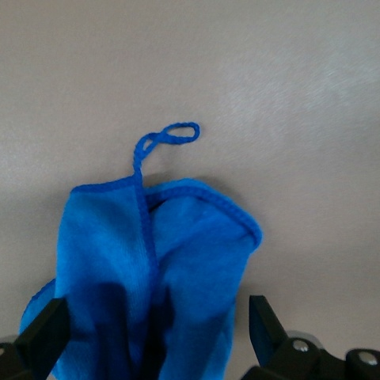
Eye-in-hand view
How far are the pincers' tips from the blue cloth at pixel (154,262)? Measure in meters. Roughly 0.033 m.
